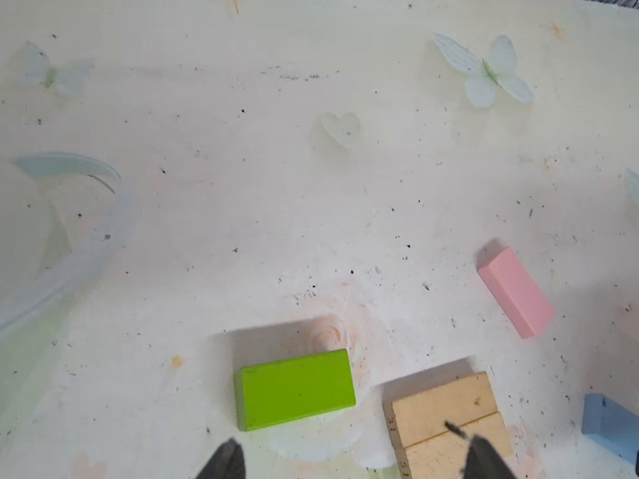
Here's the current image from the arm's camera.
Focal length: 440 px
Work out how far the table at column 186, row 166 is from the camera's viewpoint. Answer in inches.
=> Depth: 11.6in.
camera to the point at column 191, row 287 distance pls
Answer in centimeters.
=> About 27.1cm from the camera.
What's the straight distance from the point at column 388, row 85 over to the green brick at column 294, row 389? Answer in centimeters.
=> Roughly 25.2cm in a straight line.
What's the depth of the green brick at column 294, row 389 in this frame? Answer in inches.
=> Somewhere near 9.4in.
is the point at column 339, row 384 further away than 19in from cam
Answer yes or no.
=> No.
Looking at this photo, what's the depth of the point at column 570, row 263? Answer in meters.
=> It's roughly 0.370m from the lens.
